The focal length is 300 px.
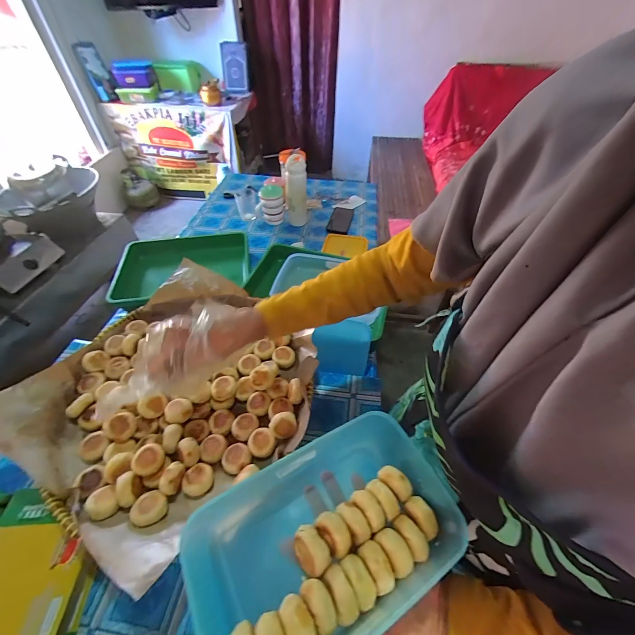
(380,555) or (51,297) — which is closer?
(380,555)

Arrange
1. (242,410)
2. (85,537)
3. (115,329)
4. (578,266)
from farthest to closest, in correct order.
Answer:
(115,329) → (242,410) → (85,537) → (578,266)

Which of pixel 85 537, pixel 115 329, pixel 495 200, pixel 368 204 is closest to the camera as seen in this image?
pixel 495 200

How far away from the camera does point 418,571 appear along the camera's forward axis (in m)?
0.282

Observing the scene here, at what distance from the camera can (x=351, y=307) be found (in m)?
0.404

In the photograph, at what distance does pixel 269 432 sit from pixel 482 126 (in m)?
2.428

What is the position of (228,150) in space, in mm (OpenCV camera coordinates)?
(-633, -1192, 2127)

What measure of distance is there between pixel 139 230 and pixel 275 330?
84.31 inches

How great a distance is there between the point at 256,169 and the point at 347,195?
1623 mm

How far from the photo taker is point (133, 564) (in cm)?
32.7

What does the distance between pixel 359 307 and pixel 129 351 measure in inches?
17.14

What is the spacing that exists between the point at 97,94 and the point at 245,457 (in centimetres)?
262.8

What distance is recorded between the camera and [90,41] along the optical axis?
5.893ft

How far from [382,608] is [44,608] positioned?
0.423 metres

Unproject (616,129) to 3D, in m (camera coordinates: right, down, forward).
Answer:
(0.117, -0.073, 0.116)

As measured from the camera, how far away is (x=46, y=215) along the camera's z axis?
124.0cm

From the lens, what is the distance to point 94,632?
0.373 meters

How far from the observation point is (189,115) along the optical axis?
200.1cm

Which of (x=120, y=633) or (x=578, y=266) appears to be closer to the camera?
(x=578, y=266)

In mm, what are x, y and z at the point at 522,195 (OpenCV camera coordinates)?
(135, -80, 195)

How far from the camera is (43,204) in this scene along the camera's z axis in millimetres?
1221

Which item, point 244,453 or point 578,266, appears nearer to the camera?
point 578,266

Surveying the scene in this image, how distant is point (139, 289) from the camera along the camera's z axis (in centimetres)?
89.4
